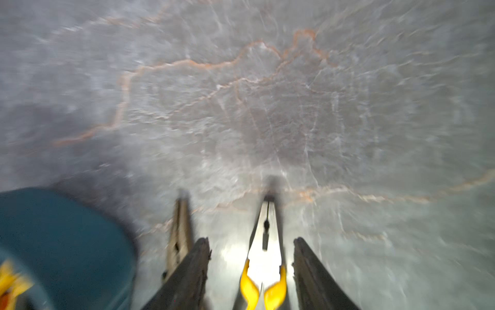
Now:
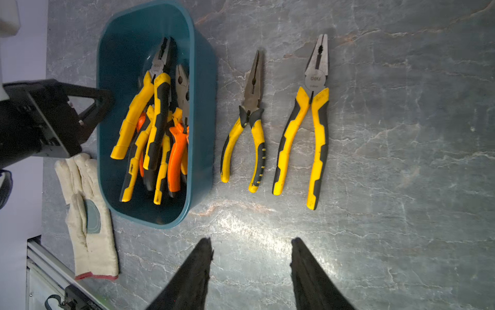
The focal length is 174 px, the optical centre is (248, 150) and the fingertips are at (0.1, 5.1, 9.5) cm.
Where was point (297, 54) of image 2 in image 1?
[236, 206]
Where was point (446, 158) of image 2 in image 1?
out of view
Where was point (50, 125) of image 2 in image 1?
out of view
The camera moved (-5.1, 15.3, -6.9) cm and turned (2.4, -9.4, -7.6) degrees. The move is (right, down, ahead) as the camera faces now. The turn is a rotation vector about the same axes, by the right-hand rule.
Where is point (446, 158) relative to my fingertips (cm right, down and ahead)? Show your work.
Same point in image 1: out of view, so can't triangulate
Depth by eye: about 16.1 cm
Right of the camera: about 18.5 cm
Down from the camera: about 0.7 cm
From the fingertips = (right, down, depth) - fingertips = (18.5, 0.7, 16.1) - (0.1, 5.1, 9.5) = (18.4, -4.4, 6.6) cm
Between the fingers? no
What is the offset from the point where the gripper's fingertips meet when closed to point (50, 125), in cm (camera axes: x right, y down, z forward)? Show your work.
Same point in image 1: out of view, so can't triangulate
Depth by eye: about 15.6 cm
Right of the camera: about -17.9 cm
Down from the camera: about -2.1 cm
From the fingertips = (right, down, depth) - fingertips = (-17.9, -2.1, 15.6) - (0.1, 5.1, 9.5) = (-18.0, -7.2, 6.1) cm
Between the fingers? no
